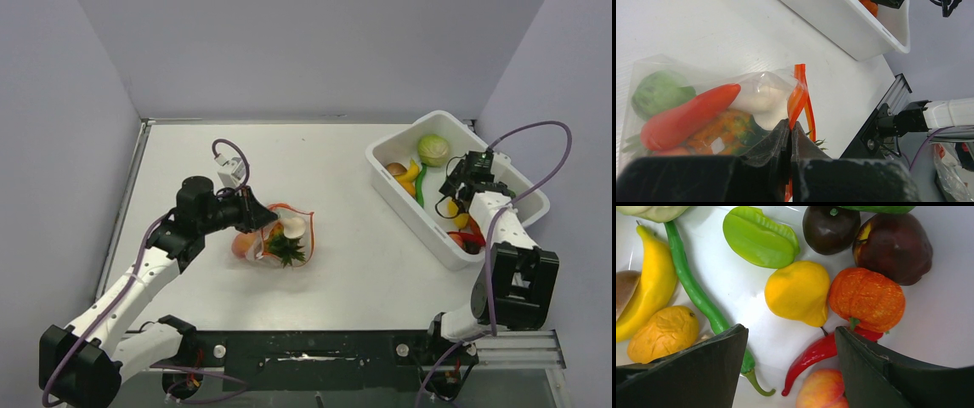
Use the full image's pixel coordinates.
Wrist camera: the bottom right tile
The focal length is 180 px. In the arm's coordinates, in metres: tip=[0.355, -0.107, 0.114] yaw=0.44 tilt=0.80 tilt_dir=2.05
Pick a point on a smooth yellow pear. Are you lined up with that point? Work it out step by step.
Smooth yellow pear: at (797, 292)
Spot straight below the gripper: (792, 320)
Gap right in the picture ≈ 0.005 m
Gap up in the picture ≈ 0.030 m
Picture right, in the arm's axes = (cos(yaw), sin(yaw)) = (cos(0.44), sin(0.44)) = (0.905, 0.426)
Picture up, in the arm's axes = (-sin(yaw), cos(yaw)) = (-0.426, 0.905)
Move = gap right · picture right + gap up · picture up = 0.005 · (0.905, 0.426) + 0.030 · (-0.426, 0.905) = (-0.008, 0.029) m
Target = tip + move = (0.355, -0.107) + (-0.008, 0.029) = (0.347, -0.078) m
Length of the move = √((-0.008)² + 0.029²) = 0.030 m
Lined up (within 0.02 m)? 0.030 ≥ 0.02, so no
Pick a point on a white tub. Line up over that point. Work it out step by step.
White tub: at (743, 292)
Spot straight below the gripper: (792, 320)
Gap right in the picture ≈ -0.069 m
Gap up in the picture ≈ 0.029 m
Picture right, in the arm's axes = (cos(yaw), sin(yaw)) = (cos(0.44), sin(0.44)) = (0.905, 0.426)
Picture up, in the arm's axes = (-sin(yaw), cos(yaw)) = (-0.426, 0.905)
Move = gap right · picture right + gap up · picture up = -0.069 · (0.905, 0.426) + 0.029 · (-0.426, 0.905) = (-0.075, -0.003) m
Target = tip + move = (0.355, -0.107) + (-0.075, -0.003) = (0.280, -0.110) m
Length of the move = √((-0.075)² + (-0.003)²) = 0.075 m
Already lined up (within 0.02 m)? 0.075 ≥ 0.02, so no
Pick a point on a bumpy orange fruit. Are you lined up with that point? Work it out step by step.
Bumpy orange fruit: at (866, 299)
Spot straight below the gripper: (792, 320)
Gap right in the picture ≈ 0.072 m
Gap up in the picture ≈ 0.024 m
Picture right, in the arm's axes = (cos(yaw), sin(yaw)) = (cos(0.44), sin(0.44)) = (0.905, 0.426)
Picture up, in the arm's axes = (-sin(yaw), cos(yaw)) = (-0.426, 0.905)
Move = gap right · picture right + gap up · picture up = 0.072 · (0.905, 0.426) + 0.024 · (-0.426, 0.905) = (0.055, 0.052) m
Target = tip + move = (0.355, -0.107) + (0.055, 0.052) = (0.410, -0.055) m
Length of the move = √(0.055² + 0.052²) = 0.076 m
Lined up (within 0.02 m)? 0.076 ≥ 0.02, so no
